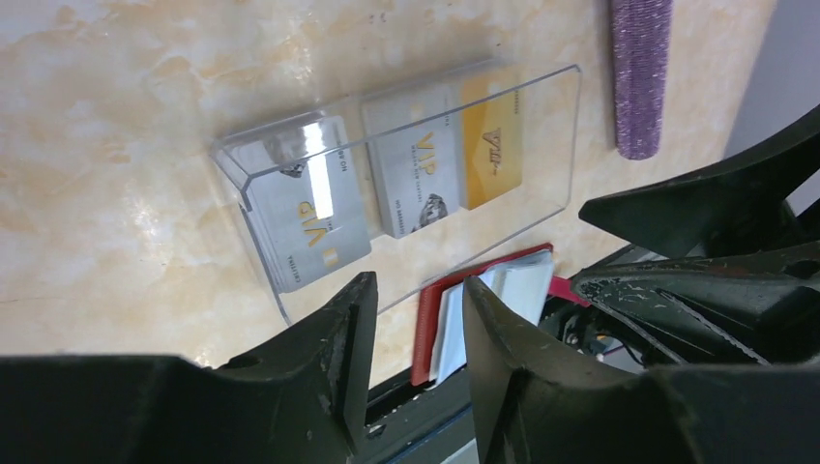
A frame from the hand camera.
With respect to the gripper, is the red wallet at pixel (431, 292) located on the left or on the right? I'd say right.
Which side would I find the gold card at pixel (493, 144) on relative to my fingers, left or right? Right, I think.
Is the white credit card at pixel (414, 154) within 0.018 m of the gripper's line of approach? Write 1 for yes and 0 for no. 0
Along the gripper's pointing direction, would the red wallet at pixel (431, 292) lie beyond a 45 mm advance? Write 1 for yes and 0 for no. 1
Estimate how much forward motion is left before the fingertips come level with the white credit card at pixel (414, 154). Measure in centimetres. Estimated 11.6 cm.
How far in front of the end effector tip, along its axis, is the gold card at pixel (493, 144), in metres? Around 0.140 m forward.
